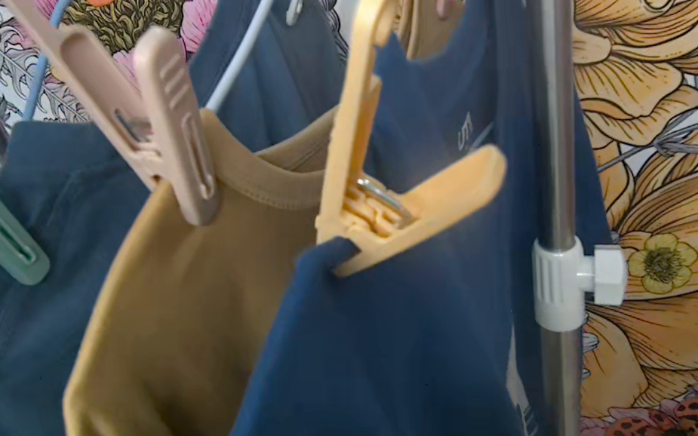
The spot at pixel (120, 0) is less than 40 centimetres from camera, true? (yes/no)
No.

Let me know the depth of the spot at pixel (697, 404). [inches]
22.8 inches.

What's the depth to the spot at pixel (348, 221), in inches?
4.9 inches.

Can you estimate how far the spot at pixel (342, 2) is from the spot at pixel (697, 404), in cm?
56.2 centimetres.

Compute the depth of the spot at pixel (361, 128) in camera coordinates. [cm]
12.2 centimetres.

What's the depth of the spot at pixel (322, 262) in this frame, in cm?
12.2 centimetres.

